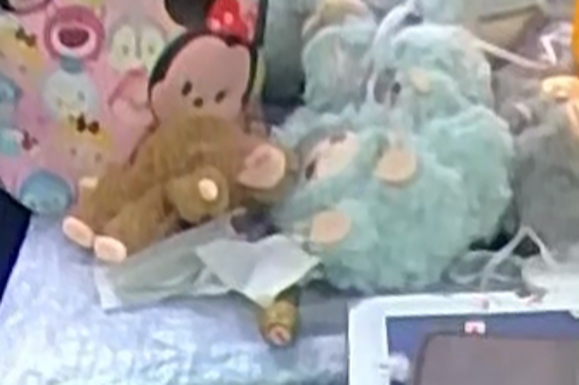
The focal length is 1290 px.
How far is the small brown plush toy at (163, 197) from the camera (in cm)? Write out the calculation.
Endpoints: (63, 231), (271, 138)
Real size ≈ 13.4 cm
Apparent size = √((271 − 63)² + (231 − 138)²) = 228 px
Distance from the camera = focal length × real size / apparent size = 1290 × 13.4 / 228 = 75.8 cm
